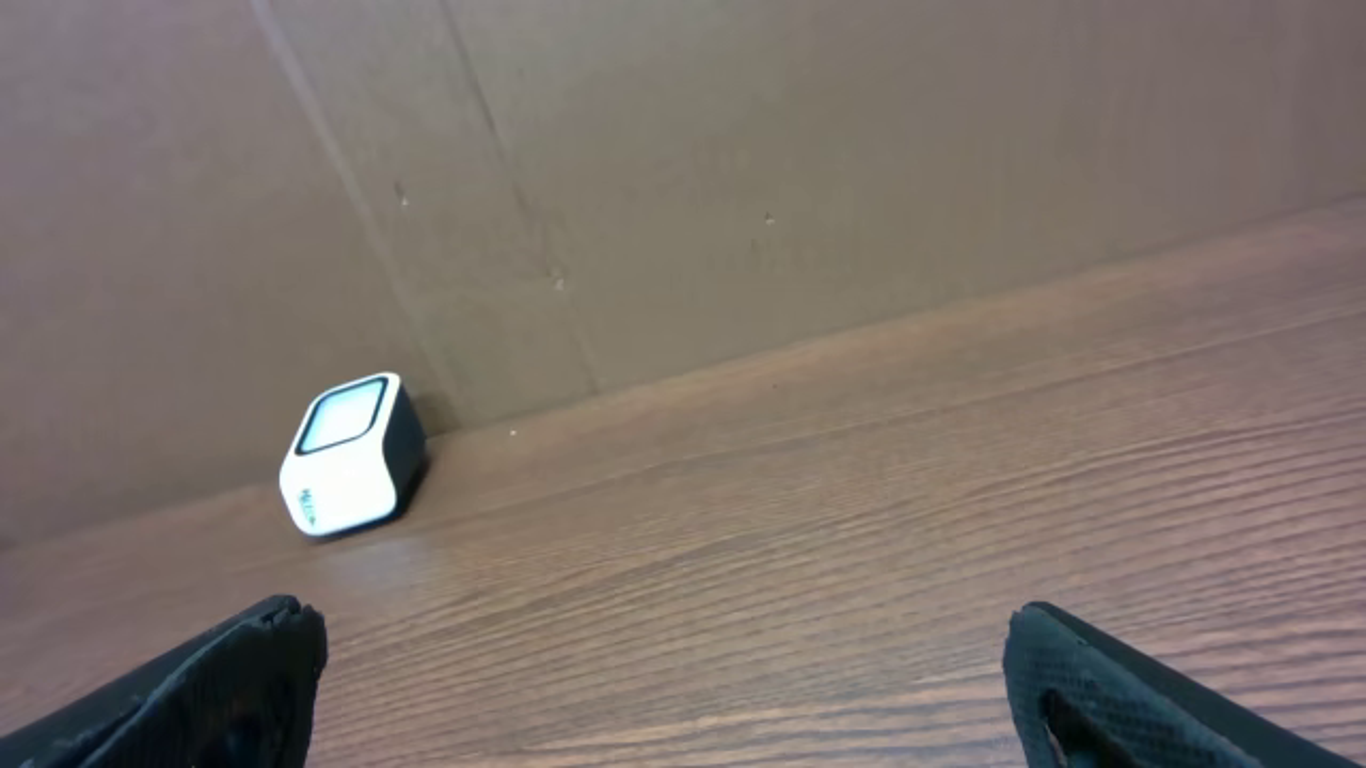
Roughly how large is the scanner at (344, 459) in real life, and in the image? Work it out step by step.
Real size ≈ 11.9 cm
Opposite edges: (281, 480), (423, 433)
Size in pixels = √((423 - 281)² + (480 - 433)²) = 150 px
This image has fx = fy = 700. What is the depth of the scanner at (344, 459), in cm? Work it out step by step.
Distance from the camera = focal length · real size / size in pixels = 700 · 11.9 / 150 = 55.5 cm
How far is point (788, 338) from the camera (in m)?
0.628
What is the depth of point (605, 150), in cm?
57.0
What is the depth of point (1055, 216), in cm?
56.7
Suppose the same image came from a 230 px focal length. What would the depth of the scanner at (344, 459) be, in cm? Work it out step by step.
Distance from the camera = focal length · real size / size in pixels = 230 · 11.9 / 150 = 18.2 cm
